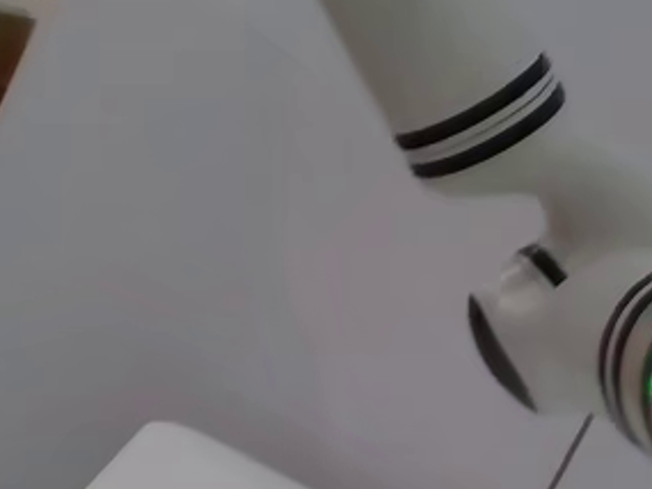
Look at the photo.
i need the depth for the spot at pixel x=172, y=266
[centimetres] The camera is 72.7 centimetres from the spot at pixel x=172, y=266.
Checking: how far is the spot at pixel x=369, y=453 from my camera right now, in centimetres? I'd estimate 73.3 centimetres.
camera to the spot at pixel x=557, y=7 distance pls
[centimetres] About 67.0 centimetres.
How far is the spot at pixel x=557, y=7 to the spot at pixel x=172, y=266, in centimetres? About 23.8 centimetres.
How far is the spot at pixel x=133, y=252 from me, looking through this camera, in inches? About 28.7 inches.
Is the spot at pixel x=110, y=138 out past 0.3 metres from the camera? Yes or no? yes
